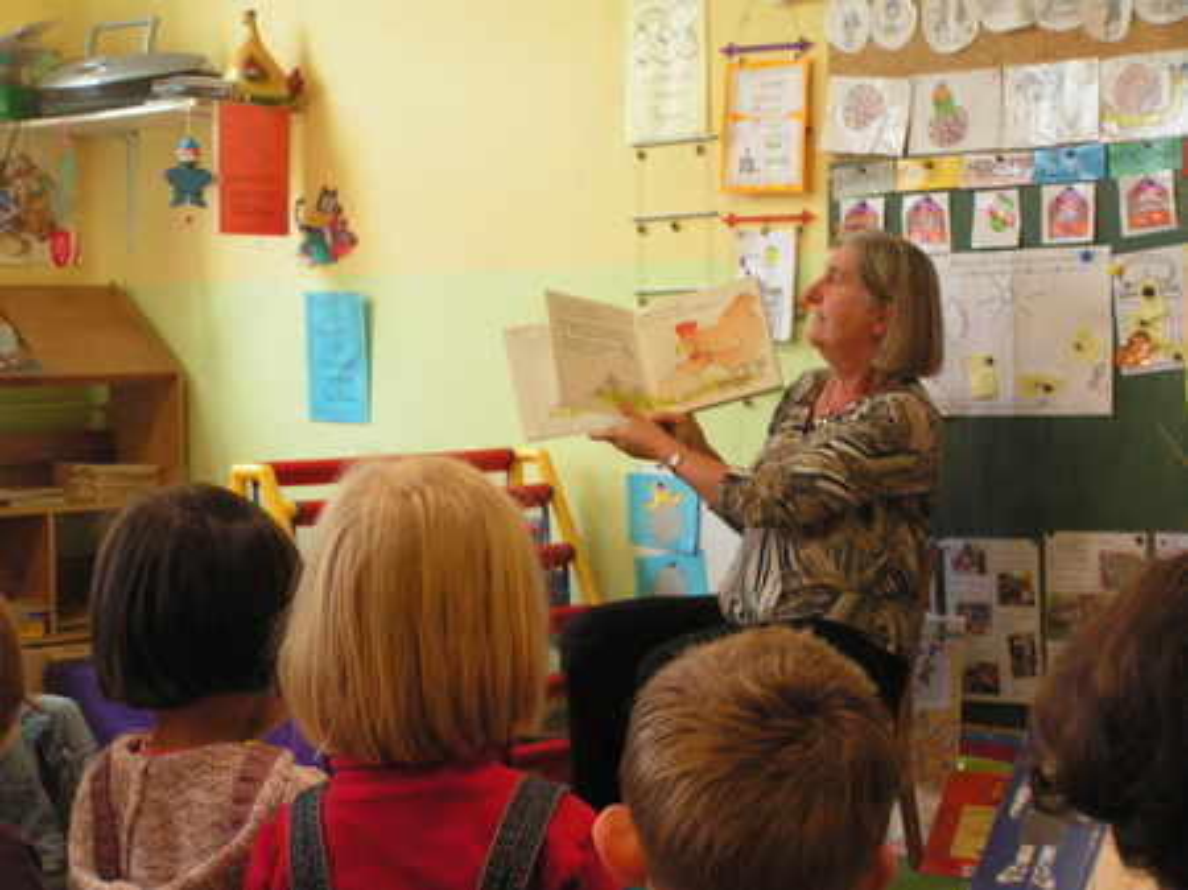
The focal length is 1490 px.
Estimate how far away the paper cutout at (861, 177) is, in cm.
321.7
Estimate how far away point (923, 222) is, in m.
3.123
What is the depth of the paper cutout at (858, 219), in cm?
322.3
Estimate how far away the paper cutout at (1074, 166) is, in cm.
295.1
